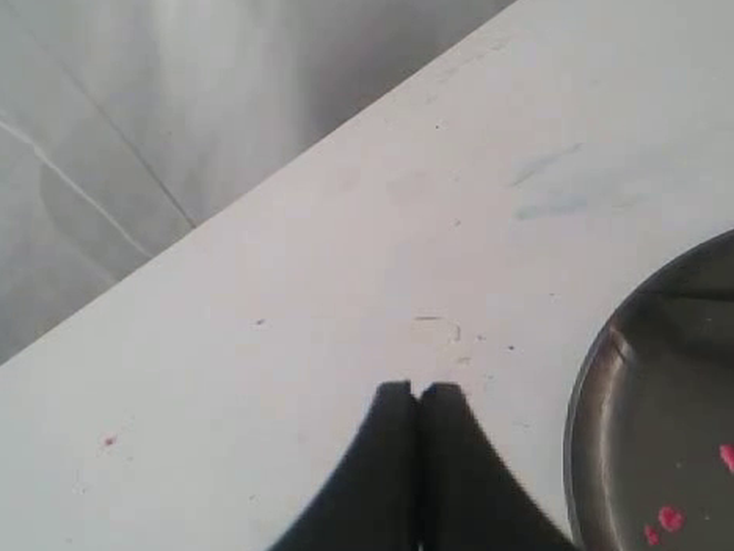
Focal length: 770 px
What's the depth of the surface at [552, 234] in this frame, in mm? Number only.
451

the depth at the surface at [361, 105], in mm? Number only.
696

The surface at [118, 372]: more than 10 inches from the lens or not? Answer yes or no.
Yes

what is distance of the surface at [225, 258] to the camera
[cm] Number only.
55.3

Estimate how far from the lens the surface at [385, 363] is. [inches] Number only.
17.2

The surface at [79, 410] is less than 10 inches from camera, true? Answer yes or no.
No

